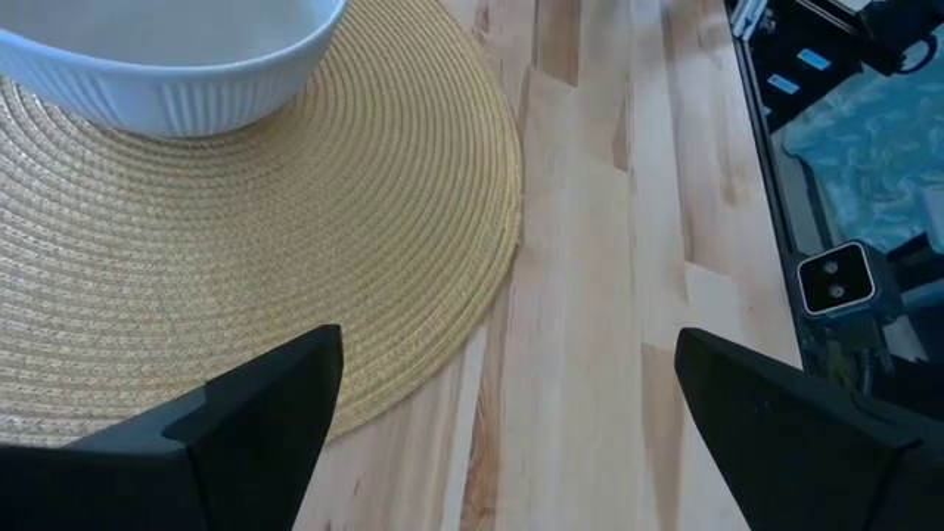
Input: State the up/down offset of the white ribbed bowl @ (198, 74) from the gripper's pointing line in the gripper frame. Report lengths in cm. Number only. Use signs: + is down.
Output: -6.4
Input: Tell me the gap between the fingertips and the round woven yellow placemat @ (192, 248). Report lengths in cm. Number only.
Output: 16.4
Input: Distance from the jaw tips to the white ribbed bowl along the approach axis in cm? Number only.
Output: 8.1
Input: In the photo, does the white ribbed bowl appear to the left of the hand? Answer yes or no.
Output: Yes
